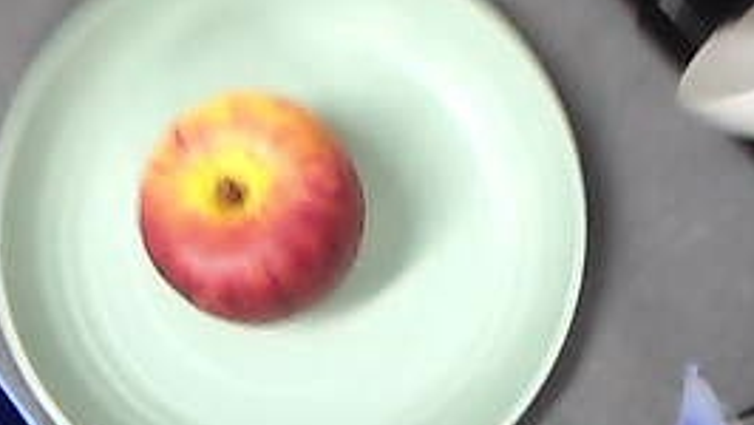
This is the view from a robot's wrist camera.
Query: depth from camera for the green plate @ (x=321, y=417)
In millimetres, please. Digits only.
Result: 429
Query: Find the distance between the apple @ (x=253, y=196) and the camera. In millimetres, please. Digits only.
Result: 386
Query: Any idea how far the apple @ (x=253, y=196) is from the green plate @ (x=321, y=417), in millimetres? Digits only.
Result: 89
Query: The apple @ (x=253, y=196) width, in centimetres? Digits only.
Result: 7.1
